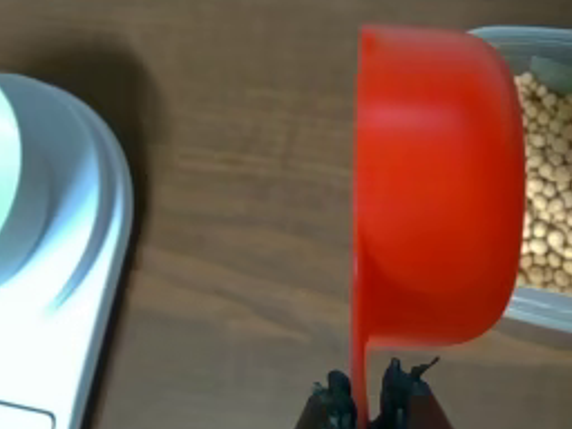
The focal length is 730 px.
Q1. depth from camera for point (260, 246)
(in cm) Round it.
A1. Somewhere near 37cm.

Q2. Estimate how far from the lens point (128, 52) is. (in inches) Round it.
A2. About 16in from the camera.

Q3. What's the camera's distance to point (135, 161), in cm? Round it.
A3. Somewhere near 40cm.

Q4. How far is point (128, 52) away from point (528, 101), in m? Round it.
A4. About 0.23m, straight-line.

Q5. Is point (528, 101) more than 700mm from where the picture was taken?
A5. No.

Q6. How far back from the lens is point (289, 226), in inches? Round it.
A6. Depth: 15in.

